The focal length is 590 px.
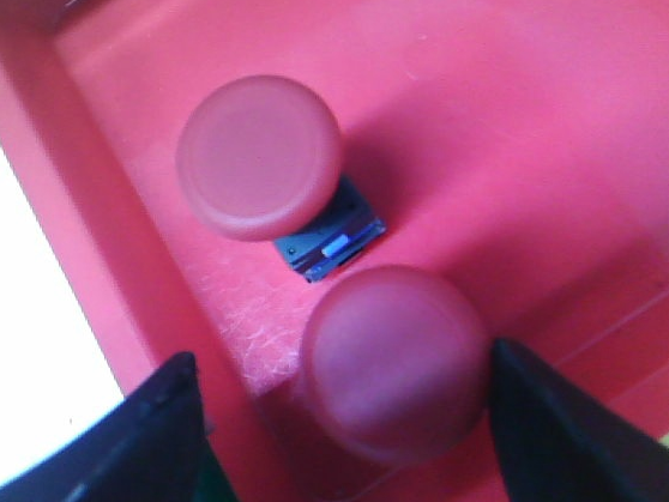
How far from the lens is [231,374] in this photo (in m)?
0.199

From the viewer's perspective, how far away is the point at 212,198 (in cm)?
13.0

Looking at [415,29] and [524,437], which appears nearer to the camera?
[524,437]

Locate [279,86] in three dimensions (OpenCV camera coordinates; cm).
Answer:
(-1.2, -3.7, 13.2)

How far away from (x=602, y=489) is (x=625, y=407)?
91 millimetres

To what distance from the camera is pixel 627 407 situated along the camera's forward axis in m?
0.151

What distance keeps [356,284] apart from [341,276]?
0.078 m

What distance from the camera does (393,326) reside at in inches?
4.58

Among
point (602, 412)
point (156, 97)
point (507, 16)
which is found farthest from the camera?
point (156, 97)

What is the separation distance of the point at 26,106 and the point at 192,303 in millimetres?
88

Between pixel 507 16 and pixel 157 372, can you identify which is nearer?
pixel 157 372

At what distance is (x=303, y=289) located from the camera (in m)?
0.201

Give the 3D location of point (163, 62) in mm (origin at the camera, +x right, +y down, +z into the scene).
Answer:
(-66, -73, 227)

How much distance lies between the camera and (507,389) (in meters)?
0.103

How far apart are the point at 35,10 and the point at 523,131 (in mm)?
186

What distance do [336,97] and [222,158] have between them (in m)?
0.091

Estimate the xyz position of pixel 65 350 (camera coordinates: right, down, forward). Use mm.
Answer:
(-97, 36, 217)

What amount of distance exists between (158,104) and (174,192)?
3.6 centimetres

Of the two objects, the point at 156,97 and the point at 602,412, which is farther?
the point at 156,97

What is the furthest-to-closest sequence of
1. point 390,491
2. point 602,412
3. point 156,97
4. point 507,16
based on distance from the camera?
1. point 156,97
2. point 507,16
3. point 390,491
4. point 602,412

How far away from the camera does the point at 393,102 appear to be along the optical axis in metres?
0.205

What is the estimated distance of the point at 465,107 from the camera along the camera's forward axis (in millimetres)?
200

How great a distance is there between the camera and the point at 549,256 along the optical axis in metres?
0.187
